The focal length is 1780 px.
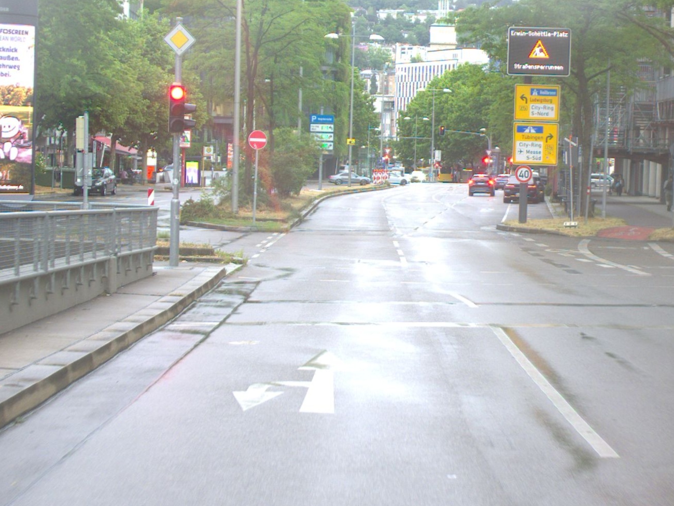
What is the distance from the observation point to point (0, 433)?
11319 millimetres

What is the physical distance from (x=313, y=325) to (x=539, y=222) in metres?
38.0

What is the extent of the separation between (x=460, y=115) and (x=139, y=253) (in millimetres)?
35697

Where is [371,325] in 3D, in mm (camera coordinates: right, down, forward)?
(408, 840, 20696)

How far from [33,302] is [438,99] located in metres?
42.6

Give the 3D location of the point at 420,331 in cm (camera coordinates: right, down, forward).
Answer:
(92, 86, 1963)

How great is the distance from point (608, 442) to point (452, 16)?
5405 cm

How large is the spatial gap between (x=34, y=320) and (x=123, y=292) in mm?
5522

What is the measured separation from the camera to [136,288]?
24156 millimetres

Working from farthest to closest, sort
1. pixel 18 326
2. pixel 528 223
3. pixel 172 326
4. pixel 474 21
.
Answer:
pixel 474 21 → pixel 528 223 → pixel 172 326 → pixel 18 326

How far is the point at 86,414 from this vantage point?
40.9 ft

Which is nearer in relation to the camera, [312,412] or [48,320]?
[312,412]

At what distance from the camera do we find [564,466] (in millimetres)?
10306

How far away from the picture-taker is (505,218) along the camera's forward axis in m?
59.6

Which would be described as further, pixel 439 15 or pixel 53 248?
pixel 439 15

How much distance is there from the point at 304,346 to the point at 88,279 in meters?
4.42

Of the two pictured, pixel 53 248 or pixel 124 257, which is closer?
pixel 53 248

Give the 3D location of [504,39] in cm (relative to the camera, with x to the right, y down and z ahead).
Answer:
(591, -747, 6246)

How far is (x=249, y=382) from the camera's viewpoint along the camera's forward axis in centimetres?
1449

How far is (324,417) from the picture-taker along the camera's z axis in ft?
40.2

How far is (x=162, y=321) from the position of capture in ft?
65.4

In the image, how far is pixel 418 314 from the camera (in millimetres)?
22027

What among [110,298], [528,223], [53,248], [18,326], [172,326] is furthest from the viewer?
[528,223]
